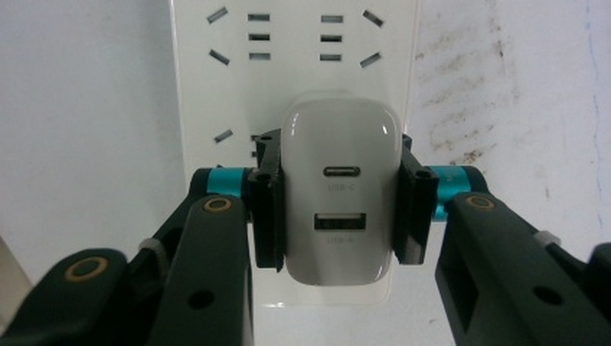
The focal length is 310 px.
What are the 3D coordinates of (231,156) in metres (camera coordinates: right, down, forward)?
(-0.028, -0.006, 0.121)

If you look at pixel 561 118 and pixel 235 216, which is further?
pixel 561 118

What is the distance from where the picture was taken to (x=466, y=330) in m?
0.065

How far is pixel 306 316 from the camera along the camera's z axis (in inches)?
6.98

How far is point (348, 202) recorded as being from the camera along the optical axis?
8.5cm

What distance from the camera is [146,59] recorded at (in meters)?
0.139

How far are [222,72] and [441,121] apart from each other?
0.101 metres

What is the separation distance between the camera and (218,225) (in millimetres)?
64

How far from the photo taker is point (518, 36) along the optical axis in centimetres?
13.7

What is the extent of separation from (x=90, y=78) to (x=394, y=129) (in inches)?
5.42

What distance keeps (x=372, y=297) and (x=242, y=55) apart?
11.3 centimetres

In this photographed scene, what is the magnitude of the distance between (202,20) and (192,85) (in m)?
0.022

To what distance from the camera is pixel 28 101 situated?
14.3 cm

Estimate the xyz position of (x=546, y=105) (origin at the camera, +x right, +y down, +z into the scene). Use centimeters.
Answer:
(11.3, -3.1, 14.6)

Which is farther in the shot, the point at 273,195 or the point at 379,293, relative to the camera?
the point at 379,293

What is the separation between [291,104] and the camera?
11.5cm

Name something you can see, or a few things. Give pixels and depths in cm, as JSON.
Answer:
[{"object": "white USB charger", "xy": [339, 195], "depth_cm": 8.5}]

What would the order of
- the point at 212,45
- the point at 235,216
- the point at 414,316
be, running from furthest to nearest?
1. the point at 414,316
2. the point at 212,45
3. the point at 235,216
